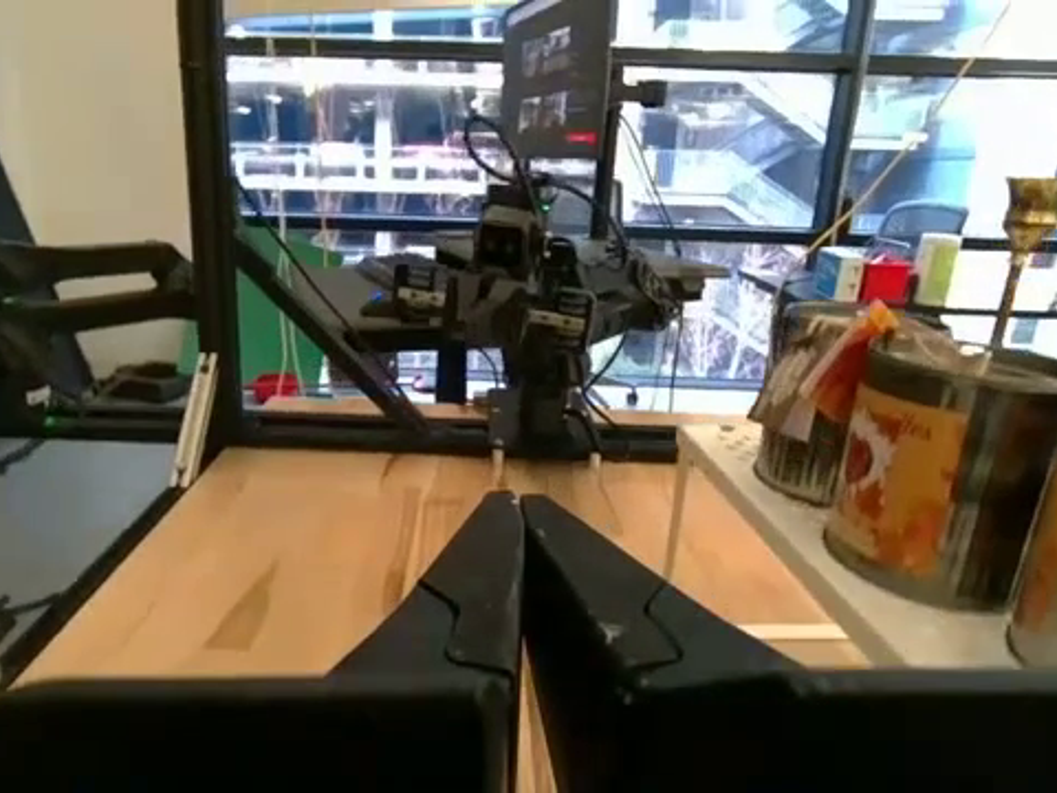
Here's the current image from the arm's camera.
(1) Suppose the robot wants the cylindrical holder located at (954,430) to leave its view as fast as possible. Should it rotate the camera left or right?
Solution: left
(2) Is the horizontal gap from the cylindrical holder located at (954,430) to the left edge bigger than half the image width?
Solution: yes
